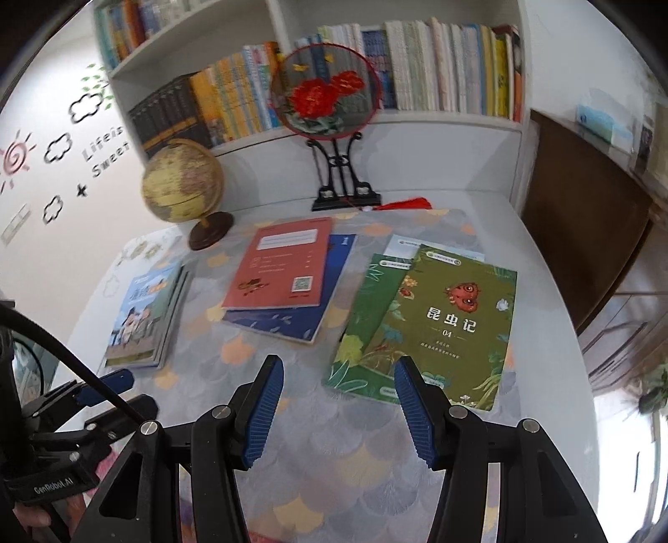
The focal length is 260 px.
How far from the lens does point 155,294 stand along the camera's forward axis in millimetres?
419

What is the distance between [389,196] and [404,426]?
1.556 feet

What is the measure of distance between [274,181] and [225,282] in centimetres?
29.3

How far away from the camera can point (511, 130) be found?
0.380 metres

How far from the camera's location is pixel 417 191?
1.785 feet

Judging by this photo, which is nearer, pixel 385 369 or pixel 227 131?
pixel 385 369

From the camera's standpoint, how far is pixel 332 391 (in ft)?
0.954

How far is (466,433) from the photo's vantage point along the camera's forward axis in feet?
0.208

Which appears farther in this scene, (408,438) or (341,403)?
(341,403)

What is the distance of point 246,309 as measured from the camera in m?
0.388

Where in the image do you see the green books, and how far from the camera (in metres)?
[451,326], 0.299 metres

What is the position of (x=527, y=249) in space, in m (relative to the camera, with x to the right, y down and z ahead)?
(0.359, -0.088, 0.381)

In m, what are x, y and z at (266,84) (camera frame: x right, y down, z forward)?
(-0.157, -0.472, 0.414)

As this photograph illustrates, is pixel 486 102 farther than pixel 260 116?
No

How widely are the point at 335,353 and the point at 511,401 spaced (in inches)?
9.06

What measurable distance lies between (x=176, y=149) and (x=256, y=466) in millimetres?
570

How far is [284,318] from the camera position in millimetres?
364

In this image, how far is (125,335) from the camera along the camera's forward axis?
14.36 inches
